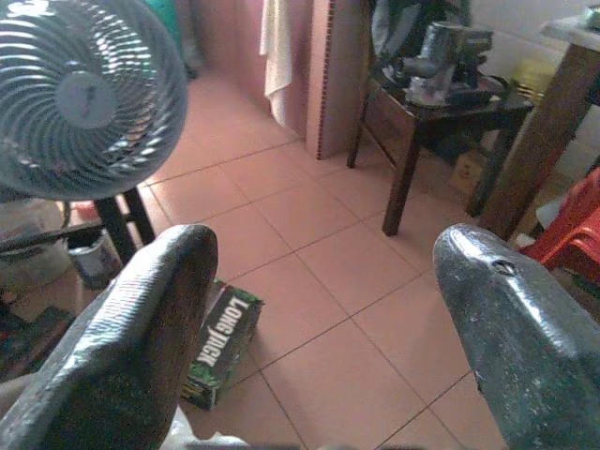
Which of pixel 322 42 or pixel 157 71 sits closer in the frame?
pixel 157 71

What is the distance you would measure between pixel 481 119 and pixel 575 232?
419 mm

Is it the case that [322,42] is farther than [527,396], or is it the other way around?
[322,42]

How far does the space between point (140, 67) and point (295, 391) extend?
719 mm

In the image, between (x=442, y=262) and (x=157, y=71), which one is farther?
(x=157, y=71)

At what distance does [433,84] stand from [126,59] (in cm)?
78.7

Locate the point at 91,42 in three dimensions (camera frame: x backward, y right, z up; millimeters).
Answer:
(-409, -227, 194)

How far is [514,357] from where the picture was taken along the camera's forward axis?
6.6cm

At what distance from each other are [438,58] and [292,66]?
609 millimetres

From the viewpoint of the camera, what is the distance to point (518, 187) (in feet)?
2.550

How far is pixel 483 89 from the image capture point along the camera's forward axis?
3.432 ft

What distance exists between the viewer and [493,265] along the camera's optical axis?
7.2 cm

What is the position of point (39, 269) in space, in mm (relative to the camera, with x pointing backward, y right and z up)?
(-967, -669, -118)

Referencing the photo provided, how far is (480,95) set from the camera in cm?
102.9

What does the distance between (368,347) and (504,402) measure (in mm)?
918

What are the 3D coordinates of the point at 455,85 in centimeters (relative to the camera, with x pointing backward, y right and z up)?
(-104.0, 41.5, 37.6)

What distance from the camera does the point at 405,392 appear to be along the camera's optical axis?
868 millimetres

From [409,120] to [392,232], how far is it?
14.71 inches

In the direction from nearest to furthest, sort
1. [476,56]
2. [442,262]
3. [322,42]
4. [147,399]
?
[147,399], [442,262], [476,56], [322,42]

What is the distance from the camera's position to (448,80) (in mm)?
986

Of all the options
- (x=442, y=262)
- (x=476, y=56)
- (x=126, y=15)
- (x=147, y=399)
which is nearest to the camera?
(x=147, y=399)

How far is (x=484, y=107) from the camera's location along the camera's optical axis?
3.386ft

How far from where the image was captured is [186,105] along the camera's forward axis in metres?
0.498
